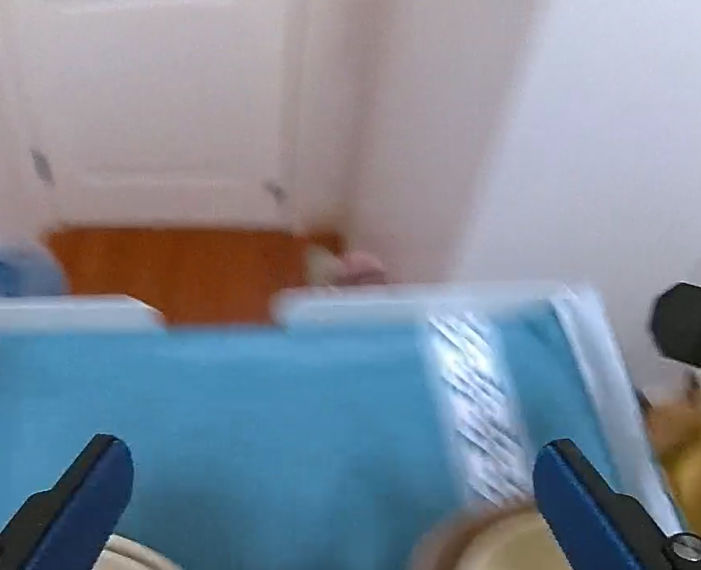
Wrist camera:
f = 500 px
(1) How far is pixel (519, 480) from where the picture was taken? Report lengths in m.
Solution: 0.40
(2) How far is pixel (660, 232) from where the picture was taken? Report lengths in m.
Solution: 0.59
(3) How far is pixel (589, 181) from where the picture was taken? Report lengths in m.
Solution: 0.53
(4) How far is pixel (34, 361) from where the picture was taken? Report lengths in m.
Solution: 0.41
